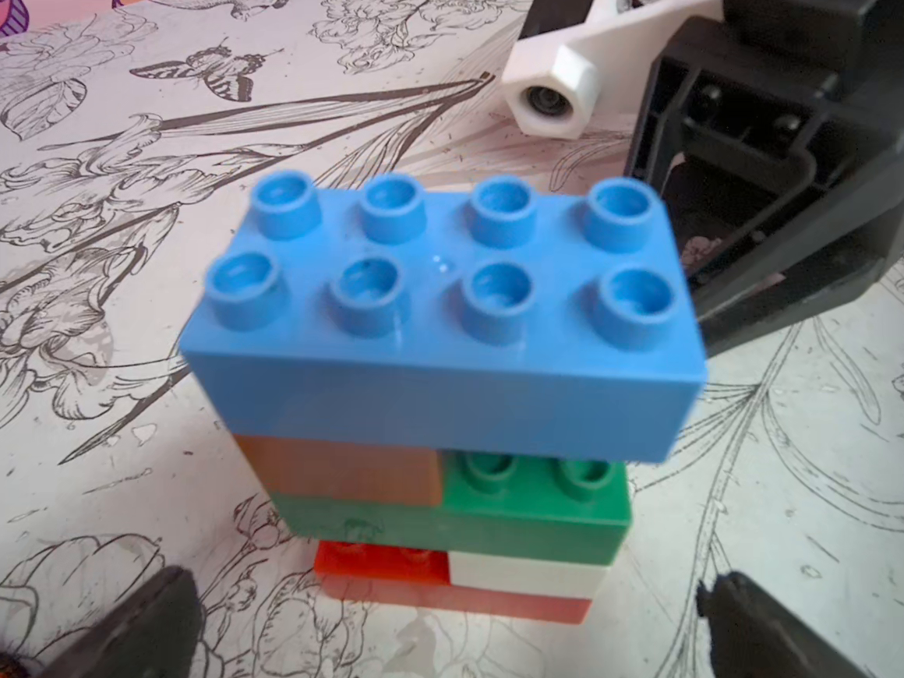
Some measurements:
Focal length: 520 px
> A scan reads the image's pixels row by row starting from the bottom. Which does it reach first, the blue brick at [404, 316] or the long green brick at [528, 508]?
The long green brick
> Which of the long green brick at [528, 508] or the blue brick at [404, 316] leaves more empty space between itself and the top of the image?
The long green brick
